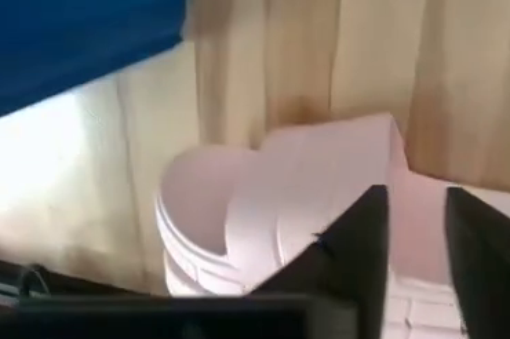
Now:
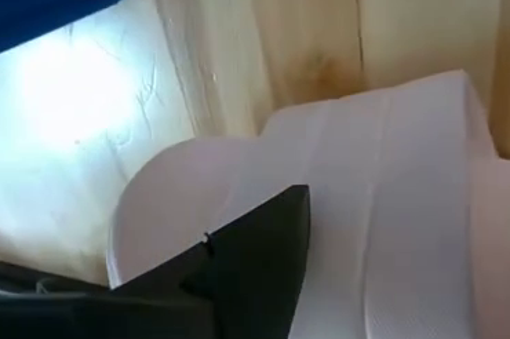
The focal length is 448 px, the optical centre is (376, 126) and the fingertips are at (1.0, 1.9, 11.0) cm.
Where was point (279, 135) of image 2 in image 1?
[275, 149]
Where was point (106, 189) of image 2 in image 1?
[111, 185]
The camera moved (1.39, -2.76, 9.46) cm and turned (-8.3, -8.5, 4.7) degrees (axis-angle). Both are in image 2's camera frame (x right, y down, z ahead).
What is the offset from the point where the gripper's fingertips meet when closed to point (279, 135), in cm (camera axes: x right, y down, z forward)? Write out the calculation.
Same point in image 1: (275, 149)
Lens distortion: small
Corrected for the turn = (275, 149) rotated by (8.3, 8.5, -4.7) degrees = (342, 89)
Disparity in x = 342 - 279 = 63 px
Pixels from centre = 342 - 376 = -34 px
Depth = (focal length * move right - pixels from centre * move ahead) / disparity = (448 * 1.39 - (-34) * 9.46) / 63 = (622.72 - (-321.64)) / 63 = 944.36 / 63 = 15.0 cm
Right of the camera = (x - centre x) * depth / focal length = (279 - 376) * 15.0 / 448 = -3.2 cm
Down from the camera = (y - centre y) * depth / focal length = (135 - 126) * 15.0 / 448 = 0.3 cm
Offset = (right, down, depth) - fingertips = (-3.2, 0.3, 15.0) - (1.0, 1.9, 11.0) = (-4.2, -1.6, 4.0) cm
Between the fingers? no
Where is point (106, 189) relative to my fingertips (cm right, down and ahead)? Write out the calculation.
Same point in image 1: (111, 185)
Lens distortion: small
Corrected for the turn = (111, 185) rotated by (8.3, 8.5, -4.7) degrees = (199, 135)
Disparity in x = 199 - 106 = 93 px
Pixels from centre = 199 - 376 = -177 px
Depth = (focal length * move right - pixels from centre * move ahead) / disparity = (448 * 1.39 - (-177) * 9.46) / 93 = (622.72 - (-1674.42)) / 93 = 2297.14 / 93 = 24.7 cm
Right of the camera ~ -15.1 cm
Down from the camera ~ 3.5 cm
Offset = (right, down, depth) - fingertips = (-15.1, 3.5, 24.7) - (1.0, 1.9, 11.0) = (-16.1, 1.6, 13.7) cm
Between the fingers? no
